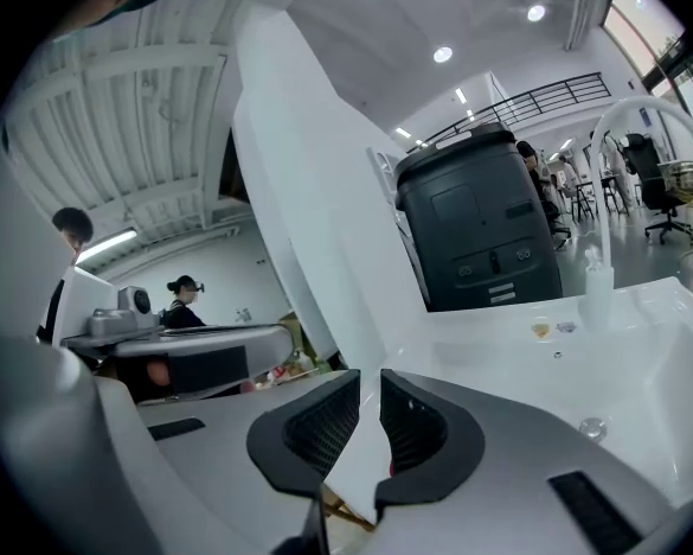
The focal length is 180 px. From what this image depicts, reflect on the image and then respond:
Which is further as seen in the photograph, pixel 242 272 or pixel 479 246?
pixel 242 272

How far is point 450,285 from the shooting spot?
64.4 cm

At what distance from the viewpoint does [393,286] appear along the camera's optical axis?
1.512 ft

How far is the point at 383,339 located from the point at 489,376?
25.1cm

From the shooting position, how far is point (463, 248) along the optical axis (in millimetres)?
582

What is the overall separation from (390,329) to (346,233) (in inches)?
9.91

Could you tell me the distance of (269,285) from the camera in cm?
387.2

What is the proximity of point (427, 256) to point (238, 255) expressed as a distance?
4014 mm

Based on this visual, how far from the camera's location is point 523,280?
0.49 metres

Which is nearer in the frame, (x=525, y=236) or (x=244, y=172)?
(x=525, y=236)

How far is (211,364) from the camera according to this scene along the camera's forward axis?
2.92 inches

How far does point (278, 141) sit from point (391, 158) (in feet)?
7.60

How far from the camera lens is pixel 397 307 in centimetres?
45.4

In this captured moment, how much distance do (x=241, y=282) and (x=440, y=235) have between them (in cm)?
394.6

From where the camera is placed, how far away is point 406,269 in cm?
51.8

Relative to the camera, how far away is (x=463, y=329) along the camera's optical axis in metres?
0.38

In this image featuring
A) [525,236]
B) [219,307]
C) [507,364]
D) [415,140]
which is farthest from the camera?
[415,140]

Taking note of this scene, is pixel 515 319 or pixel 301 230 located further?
pixel 301 230

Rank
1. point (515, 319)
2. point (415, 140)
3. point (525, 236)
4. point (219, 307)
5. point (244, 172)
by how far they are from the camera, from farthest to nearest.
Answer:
point (415, 140) → point (219, 307) → point (244, 172) → point (525, 236) → point (515, 319)

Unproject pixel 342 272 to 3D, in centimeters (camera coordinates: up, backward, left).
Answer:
(1.2, -39.8, 0.8)

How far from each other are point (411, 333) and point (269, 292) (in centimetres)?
387.6

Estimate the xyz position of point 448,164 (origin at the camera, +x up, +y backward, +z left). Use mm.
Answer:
(415, -527, -358)

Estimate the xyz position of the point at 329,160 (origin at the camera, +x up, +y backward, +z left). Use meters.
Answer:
(0.290, -0.404, 0.045)
